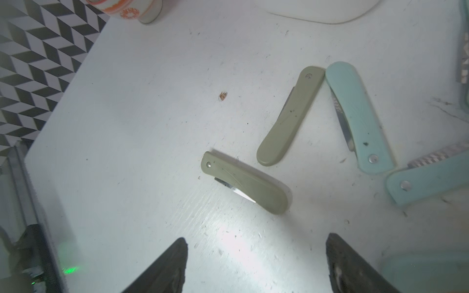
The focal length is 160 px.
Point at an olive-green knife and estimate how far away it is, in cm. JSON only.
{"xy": [251, 186], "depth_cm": 15.7}
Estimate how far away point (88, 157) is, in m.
0.26
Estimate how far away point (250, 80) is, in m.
0.18
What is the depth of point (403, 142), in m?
0.12
